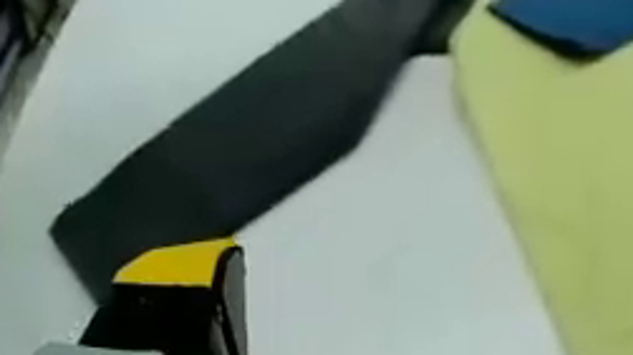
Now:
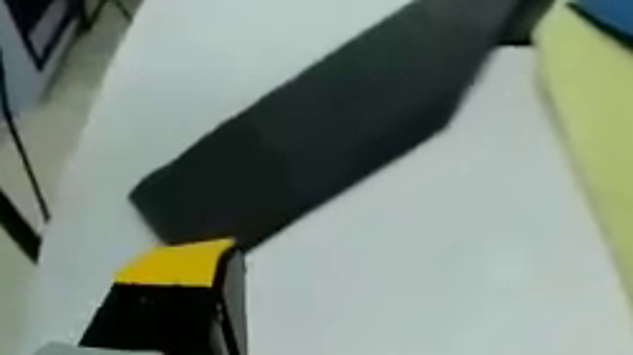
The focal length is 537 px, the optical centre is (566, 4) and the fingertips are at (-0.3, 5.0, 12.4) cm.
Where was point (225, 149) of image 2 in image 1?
[141, 176]
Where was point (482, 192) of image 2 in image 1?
[397, 217]
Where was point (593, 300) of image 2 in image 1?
[520, 334]
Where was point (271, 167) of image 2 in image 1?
[189, 191]
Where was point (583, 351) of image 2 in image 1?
out of view
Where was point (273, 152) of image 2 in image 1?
[190, 175]
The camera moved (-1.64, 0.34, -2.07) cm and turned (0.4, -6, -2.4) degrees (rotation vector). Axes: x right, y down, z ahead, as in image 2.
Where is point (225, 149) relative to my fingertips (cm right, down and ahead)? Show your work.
Match in image 1: (141, 176)
Lens distortion: too large to triangulate
Depth by eye ~ 25.4 cm
Right of the camera ~ -19.5 cm
Down from the camera ~ 8.3 cm
Offset = (right, down, depth) - fingertips = (-19.5, 8.3, 25.4) - (-0.3, 5.0, 12.4) = (-19.2, 3.3, 13.0) cm
Between the fingers? no
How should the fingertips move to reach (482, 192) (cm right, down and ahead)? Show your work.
Match in image 1: (397, 217)
Lens distortion: too large to triangulate
Depth by eye ~ 24.5 cm
Right of the camera ~ -4.0 cm
Down from the camera ~ 9.1 cm
Offset = (right, down, depth) - fingertips = (-4.0, 9.1, 24.5) - (-0.3, 5.0, 12.4) = (-3.7, 4.1, 12.1) cm
Between the fingers? no
